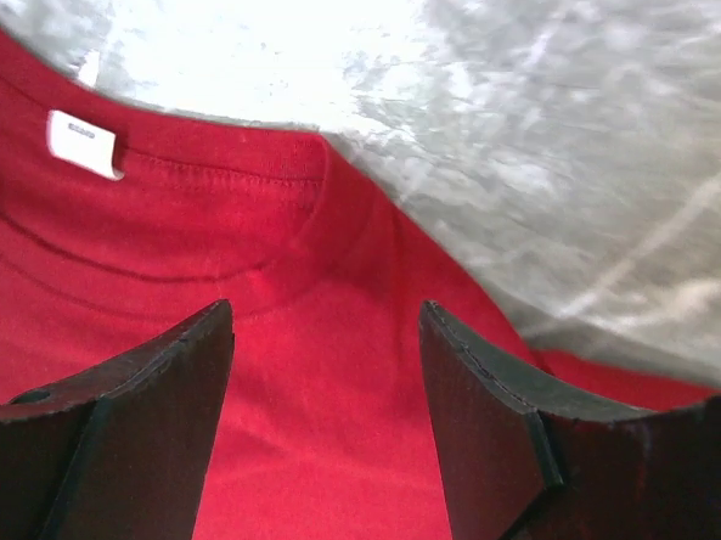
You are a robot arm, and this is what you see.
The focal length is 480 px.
1. remaining end effector advance to the clothing at (73,263) in centimetres? Return JSON.
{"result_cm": 4.3}
2. remaining end effector advance to the white label at (82,144) in centimetres? Return JSON.
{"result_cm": 5.9}
3. If the gripper were to line up with the clothing at (73,263), would it shift left or right? Return JSON.
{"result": "left"}
4. is the white label at (82,144) left of the jaws
Return JSON.
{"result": true}
